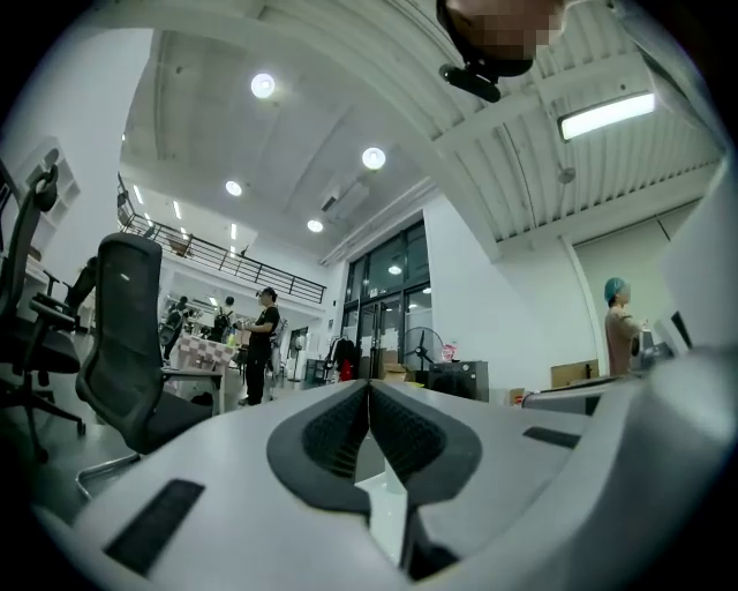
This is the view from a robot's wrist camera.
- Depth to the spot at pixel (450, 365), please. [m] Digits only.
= 1.859
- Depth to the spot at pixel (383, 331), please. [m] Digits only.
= 4.478
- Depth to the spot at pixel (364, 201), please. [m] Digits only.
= 5.511
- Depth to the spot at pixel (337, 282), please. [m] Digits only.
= 6.635
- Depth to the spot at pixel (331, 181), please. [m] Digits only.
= 4.395
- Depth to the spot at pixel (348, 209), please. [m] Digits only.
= 5.305
